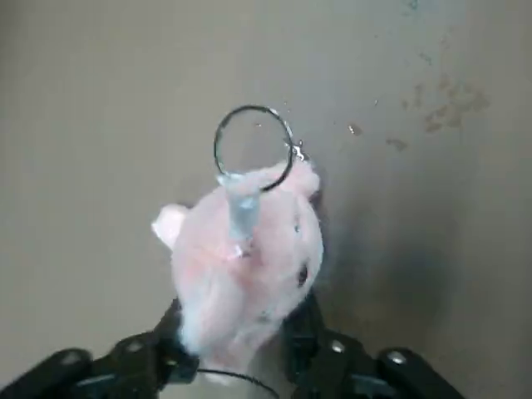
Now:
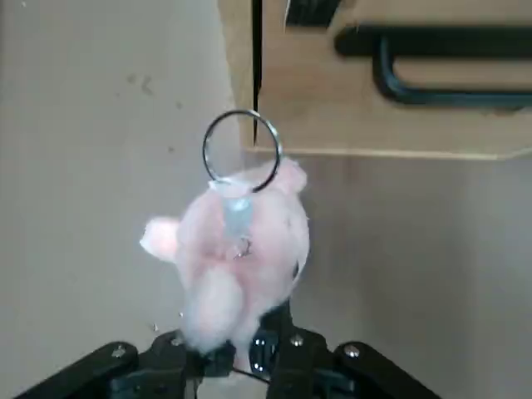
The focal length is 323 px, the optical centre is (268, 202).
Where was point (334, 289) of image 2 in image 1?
out of view
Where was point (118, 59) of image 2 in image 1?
out of view
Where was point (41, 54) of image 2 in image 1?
out of view
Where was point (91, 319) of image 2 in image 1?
[184, 116]
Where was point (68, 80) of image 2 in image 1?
out of view
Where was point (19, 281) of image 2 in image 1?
[81, 34]
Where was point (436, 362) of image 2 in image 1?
out of view
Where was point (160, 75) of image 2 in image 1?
out of view
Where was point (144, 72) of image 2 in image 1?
out of view
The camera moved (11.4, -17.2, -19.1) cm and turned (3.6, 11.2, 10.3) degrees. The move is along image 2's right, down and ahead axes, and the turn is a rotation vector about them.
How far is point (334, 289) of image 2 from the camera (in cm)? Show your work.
In image 1: out of view, so can't triangulate
Depth by eye: about 40.1 cm
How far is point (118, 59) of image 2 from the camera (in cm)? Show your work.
In image 1: out of view, so can't triangulate
Depth by eye: about 41.6 cm
